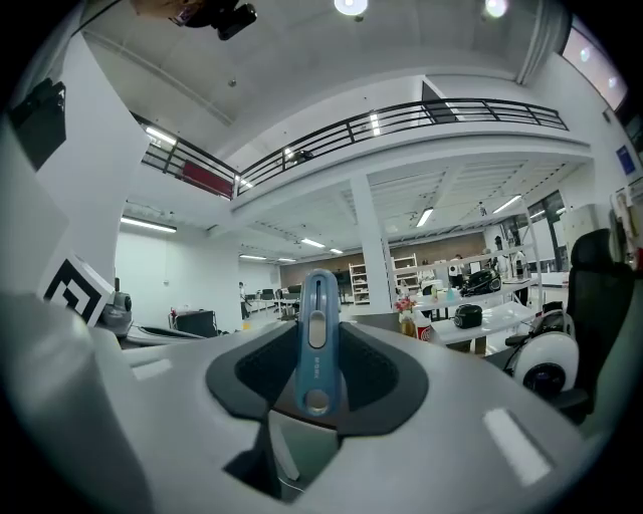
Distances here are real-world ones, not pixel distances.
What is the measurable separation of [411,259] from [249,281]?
5.875 meters

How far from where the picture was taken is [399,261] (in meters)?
5.085

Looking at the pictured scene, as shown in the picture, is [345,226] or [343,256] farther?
[343,256]

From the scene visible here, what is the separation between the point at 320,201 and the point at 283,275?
4222 millimetres

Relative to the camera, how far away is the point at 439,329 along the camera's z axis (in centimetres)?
146.1

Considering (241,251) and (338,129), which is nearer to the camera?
(338,129)

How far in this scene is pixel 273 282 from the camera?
5838 millimetres

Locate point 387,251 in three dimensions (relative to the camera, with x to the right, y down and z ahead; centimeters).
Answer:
(69.2, -1.3, 152.2)

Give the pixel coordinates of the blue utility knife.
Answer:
(316,336)

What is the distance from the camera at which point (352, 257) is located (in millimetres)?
5311

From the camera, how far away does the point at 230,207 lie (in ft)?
8.240

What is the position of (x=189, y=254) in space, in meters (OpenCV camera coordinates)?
(-2.887, 0.040, 2.701)

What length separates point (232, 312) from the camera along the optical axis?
346.2cm

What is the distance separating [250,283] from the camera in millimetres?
5185

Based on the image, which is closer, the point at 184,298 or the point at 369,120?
the point at 369,120

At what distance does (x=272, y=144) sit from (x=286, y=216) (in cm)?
349.6

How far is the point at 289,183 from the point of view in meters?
2.033

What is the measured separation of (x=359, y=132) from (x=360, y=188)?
1.122 meters
